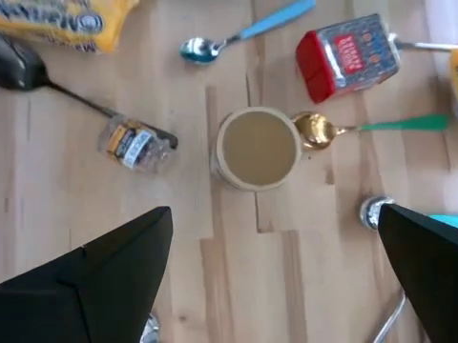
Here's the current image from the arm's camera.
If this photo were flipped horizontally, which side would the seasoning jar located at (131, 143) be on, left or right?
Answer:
right
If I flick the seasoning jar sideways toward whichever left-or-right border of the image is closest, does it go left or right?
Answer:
left
